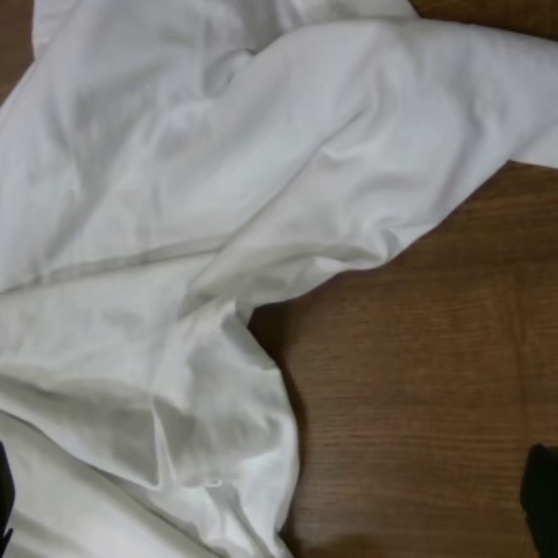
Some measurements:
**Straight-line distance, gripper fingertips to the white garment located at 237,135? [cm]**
18.6cm

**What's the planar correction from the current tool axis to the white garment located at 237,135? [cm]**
left by 2.0cm, up by 2.6cm

